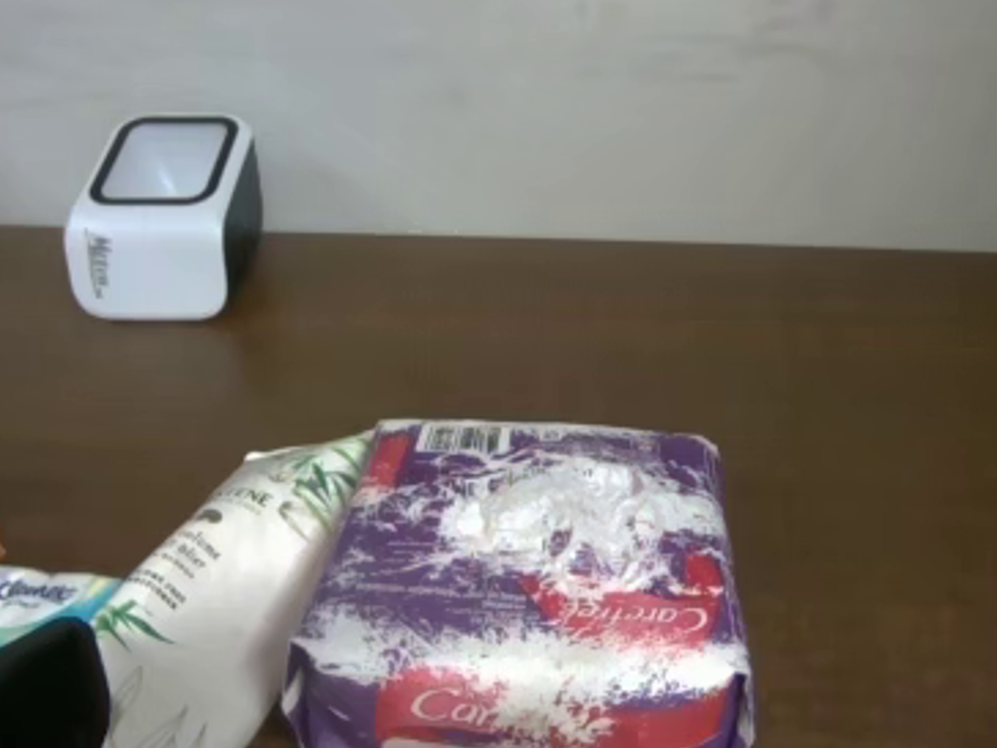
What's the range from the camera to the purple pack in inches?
About 9.4 inches from the camera.
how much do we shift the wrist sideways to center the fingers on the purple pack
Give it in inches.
For the purple pack: 0.3 inches to the left.
